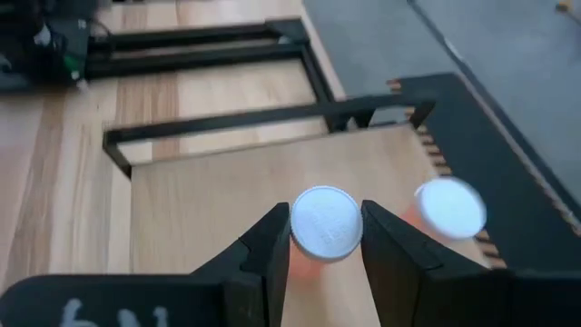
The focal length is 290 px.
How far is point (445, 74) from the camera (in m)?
1.870
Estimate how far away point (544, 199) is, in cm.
142.0
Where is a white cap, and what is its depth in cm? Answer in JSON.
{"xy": [325, 213], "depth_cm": 10.4}
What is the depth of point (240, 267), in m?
0.060
